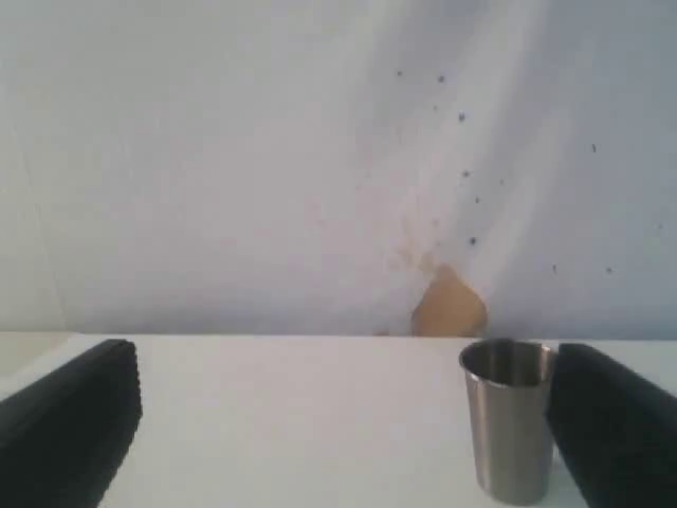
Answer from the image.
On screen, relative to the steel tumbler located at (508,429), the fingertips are higher.
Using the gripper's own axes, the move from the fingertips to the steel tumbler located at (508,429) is 13.7 centimeters right, 22.8 centimeters down and 24.1 centimeters forward.
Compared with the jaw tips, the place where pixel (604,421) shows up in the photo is lower.
